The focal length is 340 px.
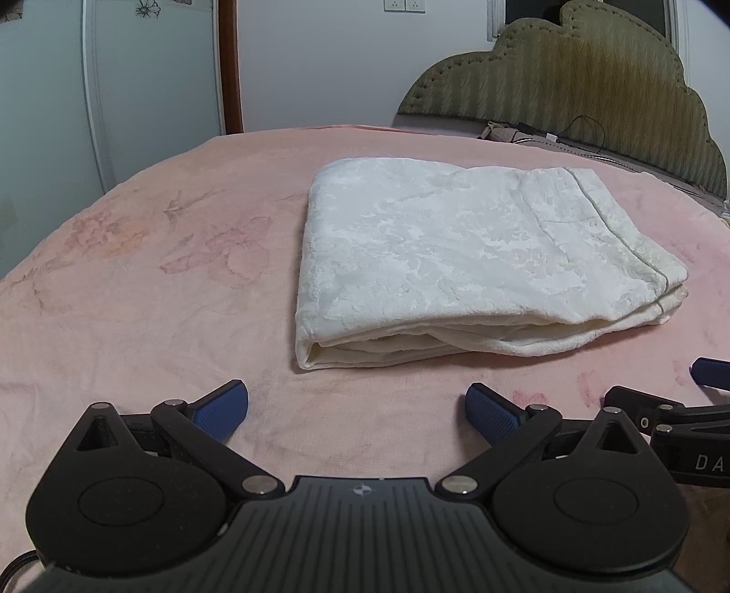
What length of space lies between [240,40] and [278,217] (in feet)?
5.033

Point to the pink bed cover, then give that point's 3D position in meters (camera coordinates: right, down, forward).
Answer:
[151,292], at (-0.138, -0.011, 0.195)

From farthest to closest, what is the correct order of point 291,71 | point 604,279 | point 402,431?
point 291,71
point 604,279
point 402,431

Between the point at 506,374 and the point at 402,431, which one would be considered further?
the point at 506,374

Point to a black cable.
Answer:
(603, 137)

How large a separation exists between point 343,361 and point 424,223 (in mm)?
106

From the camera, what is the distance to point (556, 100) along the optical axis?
1.149 meters

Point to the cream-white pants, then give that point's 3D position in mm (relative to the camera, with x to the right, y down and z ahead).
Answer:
[470, 256], at (60, -29, 181)

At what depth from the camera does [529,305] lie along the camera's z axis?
14.5cm

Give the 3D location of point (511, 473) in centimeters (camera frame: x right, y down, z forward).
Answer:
(3.3, 3.6, 6.4)

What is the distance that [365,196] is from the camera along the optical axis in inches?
9.06

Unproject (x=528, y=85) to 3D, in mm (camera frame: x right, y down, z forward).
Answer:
(735, -981, 1141)

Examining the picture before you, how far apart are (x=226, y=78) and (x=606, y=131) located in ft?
5.951

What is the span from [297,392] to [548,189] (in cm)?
26.8

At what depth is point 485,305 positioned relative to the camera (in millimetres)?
142

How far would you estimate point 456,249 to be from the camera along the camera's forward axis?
0.610ft

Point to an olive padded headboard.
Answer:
(584, 87)

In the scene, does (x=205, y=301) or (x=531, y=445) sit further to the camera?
(x=205, y=301)

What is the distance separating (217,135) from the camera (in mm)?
1278

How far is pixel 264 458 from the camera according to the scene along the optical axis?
122 millimetres

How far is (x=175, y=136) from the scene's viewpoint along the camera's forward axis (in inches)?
38.63
